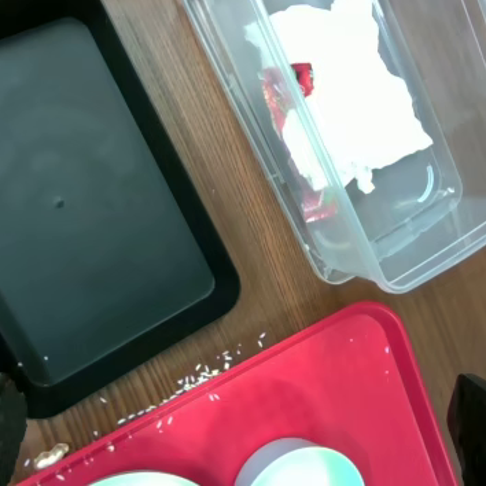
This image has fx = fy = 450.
Figure out whether the red tray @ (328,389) lies left or right of the hand.
=> right
Looking at this photo, what's the depth of the red tray?
=> 421 millimetres
